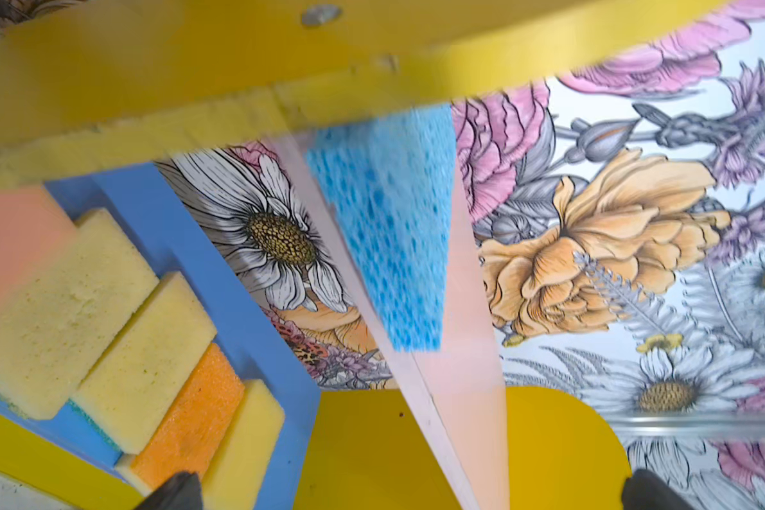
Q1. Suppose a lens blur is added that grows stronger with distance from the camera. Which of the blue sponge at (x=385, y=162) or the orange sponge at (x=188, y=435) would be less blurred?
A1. The blue sponge.

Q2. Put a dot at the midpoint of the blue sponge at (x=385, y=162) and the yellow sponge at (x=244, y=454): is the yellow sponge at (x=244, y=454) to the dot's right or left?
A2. Left.

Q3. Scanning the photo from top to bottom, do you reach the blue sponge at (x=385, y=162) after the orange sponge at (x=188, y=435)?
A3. No.

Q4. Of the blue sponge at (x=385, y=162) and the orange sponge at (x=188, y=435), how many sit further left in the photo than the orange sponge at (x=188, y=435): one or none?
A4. None.

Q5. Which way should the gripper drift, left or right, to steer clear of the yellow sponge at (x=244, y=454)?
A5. Right.

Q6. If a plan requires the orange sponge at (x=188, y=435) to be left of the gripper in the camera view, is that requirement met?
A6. Yes.

